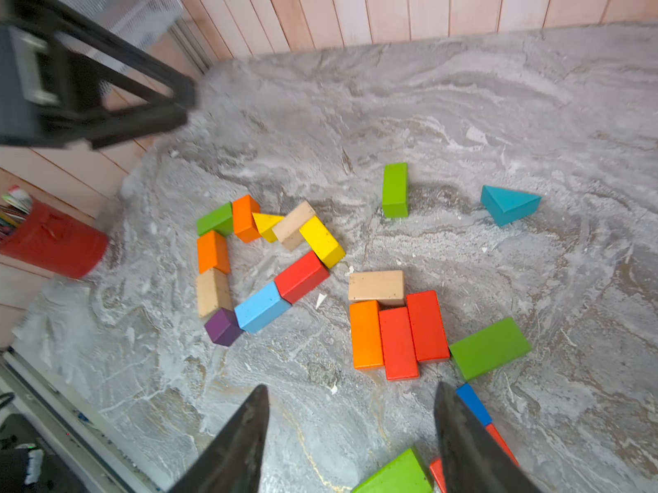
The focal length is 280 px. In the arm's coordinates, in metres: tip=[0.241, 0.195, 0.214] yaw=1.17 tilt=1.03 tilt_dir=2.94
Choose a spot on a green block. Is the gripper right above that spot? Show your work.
Green block: pixel (497, 344)
Where the gripper would land: (419, 413)
Error right in the picture ~ 0.074 m
Error up in the picture ~ 0.048 m
Picture right, in the arm's axes = (cos(yaw), sin(yaw)) = (cos(1.17), sin(1.17)) = (0.390, 0.921)
Picture up, in the arm's axes = (-sin(yaw), cos(yaw)) = (-0.921, 0.390)
Move = error right * picture right + error up * picture up = 0.074 * (0.390, 0.921) + 0.048 * (-0.921, 0.390) = (-0.015, 0.087) m
Target = tip + move = (0.241, 0.195) + (-0.015, 0.087) = (0.226, 0.282) m
Length of the move = sqrt((-0.015)**2 + 0.087**2) = 0.088 m
Lined up (within 0.02 m)? 0.088 >= 0.02, so no
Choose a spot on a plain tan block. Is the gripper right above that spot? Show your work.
Plain tan block: pixel (382, 286)
Where the gripper would land: (419, 413)
Error right in the picture ~ -0.025 m
Error up in the picture ~ 0.108 m
Picture right, in the arm's axes = (cos(yaw), sin(yaw)) = (cos(1.17), sin(1.17)) = (0.390, 0.921)
Picture up, in the arm's axes = (-sin(yaw), cos(yaw)) = (-0.921, 0.390)
Move = error right * picture right + error up * picture up = -0.025 * (0.390, 0.921) + 0.108 * (-0.921, 0.390) = (-0.109, 0.019) m
Target = tip + move = (0.241, 0.195) + (-0.109, 0.019) = (0.132, 0.214) m
Length of the move = sqrt((-0.109)**2 + 0.019**2) = 0.111 m
Lined up (within 0.02 m)? 0.111 >= 0.02, so no
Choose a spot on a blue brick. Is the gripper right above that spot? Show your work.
Blue brick: pixel (264, 307)
Where the gripper would land: (419, 413)
Error right in the picture ~ -0.167 m
Error up in the picture ~ 0.099 m
Picture right, in the arm's axes = (cos(yaw), sin(yaw)) = (cos(1.17), sin(1.17)) = (0.390, 0.921)
Picture up, in the arm's axes = (-sin(yaw), cos(yaw)) = (-0.921, 0.390)
Move = error right * picture right + error up * picture up = -0.167 * (0.390, 0.921) + 0.099 * (-0.921, 0.390) = (-0.156, -0.115) m
Target = tip + move = (0.241, 0.195) + (-0.156, -0.115) = (0.085, 0.080) m
Length of the move = sqrt((-0.156)**2 + (-0.115)**2) = 0.194 m
Lined up (within 0.02 m)? 0.194 >= 0.02, so no
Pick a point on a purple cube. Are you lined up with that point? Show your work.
Purple cube: pixel (223, 329)
Where the gripper would land: (419, 413)
Error right in the picture ~ -0.217 m
Error up in the picture ~ 0.077 m
Picture right, in the arm's axes = (cos(yaw), sin(yaw)) = (cos(1.17), sin(1.17)) = (0.390, 0.921)
Picture up, in the arm's axes = (-sin(yaw), cos(yaw)) = (-0.921, 0.390)
Move = error right * picture right + error up * picture up = -0.217 * (0.390, 0.921) + 0.077 * (-0.921, 0.390) = (-0.156, -0.170) m
Target = tip + move = (0.241, 0.195) + (-0.156, -0.170) = (0.085, 0.025) m
Length of the move = sqrt((-0.156)**2 + (-0.170)**2) = 0.231 m
Lined up (within 0.02 m)? 0.231 >= 0.02, so no
